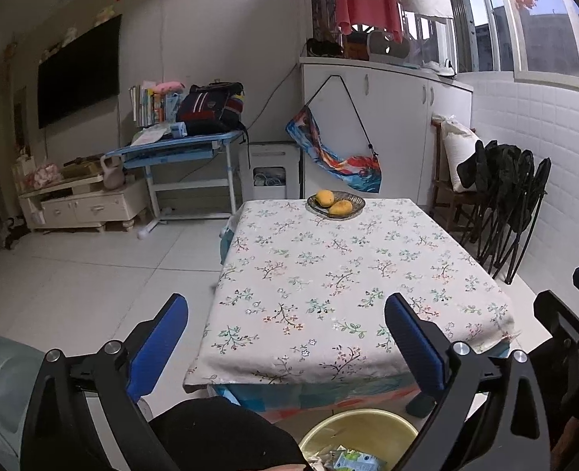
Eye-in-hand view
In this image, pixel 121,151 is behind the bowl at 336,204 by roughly 46.7 cm.
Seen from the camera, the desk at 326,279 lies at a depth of 38.6 cm.
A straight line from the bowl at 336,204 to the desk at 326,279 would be 25.3 cm long.
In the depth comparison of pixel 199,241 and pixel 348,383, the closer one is pixel 348,383.
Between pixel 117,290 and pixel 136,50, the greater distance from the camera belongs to pixel 136,50.
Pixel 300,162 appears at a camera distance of 141.4 cm.
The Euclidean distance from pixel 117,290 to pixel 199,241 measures 55.4 cm.
